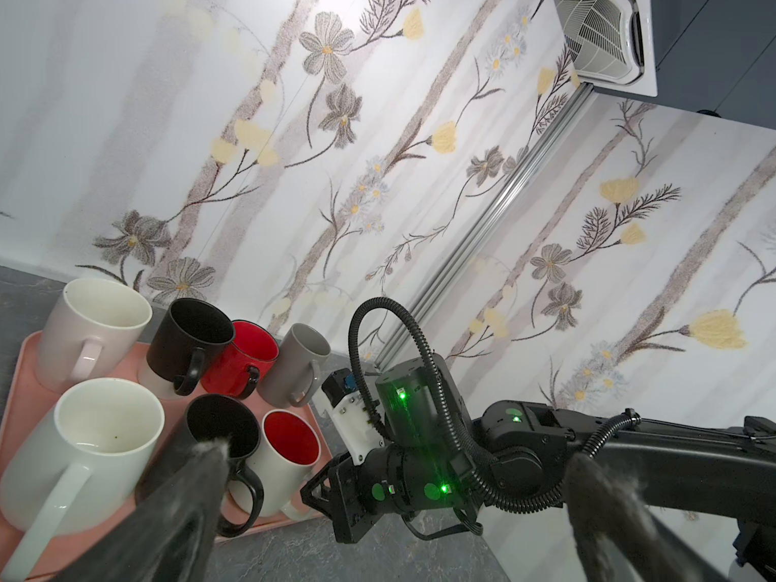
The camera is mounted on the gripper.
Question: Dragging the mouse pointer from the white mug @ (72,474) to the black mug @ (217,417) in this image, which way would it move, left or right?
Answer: right

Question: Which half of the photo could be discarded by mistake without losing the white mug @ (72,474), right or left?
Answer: right

